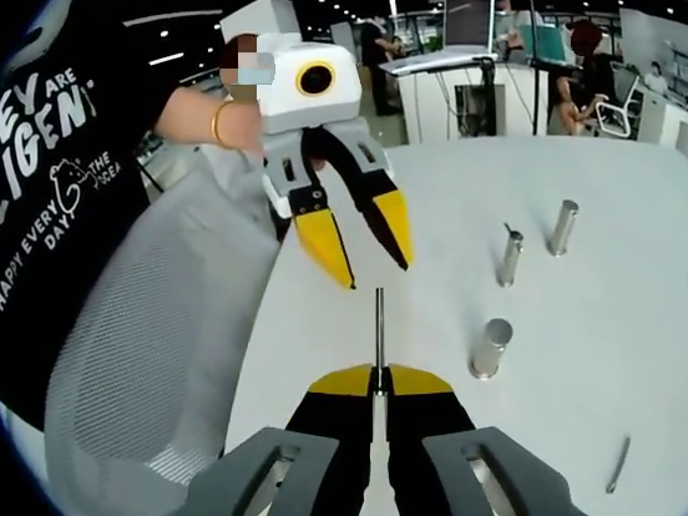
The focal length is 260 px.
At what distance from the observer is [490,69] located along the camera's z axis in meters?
0.554

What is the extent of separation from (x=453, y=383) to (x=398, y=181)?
330 mm

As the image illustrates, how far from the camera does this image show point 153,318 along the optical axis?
229 mm

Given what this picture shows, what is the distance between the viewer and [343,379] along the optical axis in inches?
3.83

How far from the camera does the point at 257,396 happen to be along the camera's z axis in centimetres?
22.3

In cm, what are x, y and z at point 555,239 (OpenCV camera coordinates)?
(23.0, -1.8, 22.3)

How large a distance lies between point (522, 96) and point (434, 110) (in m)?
0.725

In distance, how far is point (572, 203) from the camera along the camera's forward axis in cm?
19.0

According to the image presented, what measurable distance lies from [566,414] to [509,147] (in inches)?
19.00

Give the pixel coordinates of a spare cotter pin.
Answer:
(621,463)

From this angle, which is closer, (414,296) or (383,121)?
(414,296)

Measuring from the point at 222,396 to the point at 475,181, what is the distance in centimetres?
47.4

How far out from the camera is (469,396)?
17.1cm

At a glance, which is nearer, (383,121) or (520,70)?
(520,70)

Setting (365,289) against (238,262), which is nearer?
(365,289)

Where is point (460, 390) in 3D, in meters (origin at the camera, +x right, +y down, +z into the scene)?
(0.090, 0.107, 0.178)

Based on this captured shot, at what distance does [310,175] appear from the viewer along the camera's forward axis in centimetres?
16.9

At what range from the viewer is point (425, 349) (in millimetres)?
214
